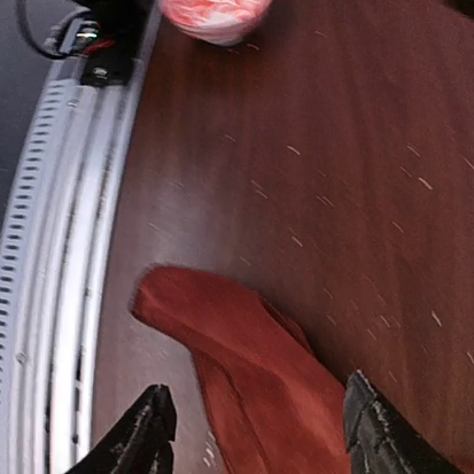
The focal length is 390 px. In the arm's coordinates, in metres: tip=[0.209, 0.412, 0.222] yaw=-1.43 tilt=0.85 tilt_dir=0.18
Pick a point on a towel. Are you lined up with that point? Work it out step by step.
Towel: at (255, 355)
Where the gripper would land if it went straight down: (273, 382)
Offset right in the image ≈ -0.012 m
Offset up in the image ≈ 0.019 m
Image right, in the arm's axes = (cos(yaw), sin(yaw)) = (cos(-1.43), sin(-1.43)) = (0.140, -0.990)
Image up, in the arm's axes = (-sin(yaw), cos(yaw)) = (0.990, 0.140)
Move = offset right × image right + offset up × image up = -0.012 × (0.140, -0.990) + 0.019 × (0.990, 0.140) = (0.017, 0.015) m
New position = tip + move = (0.209, 0.412) + (0.017, 0.015) = (0.226, 0.427) m
Distance to move = √(0.017² + 0.015²) = 0.023 m
Lined up (within 0.02 m)? 0.023 ≥ 0.02, so no
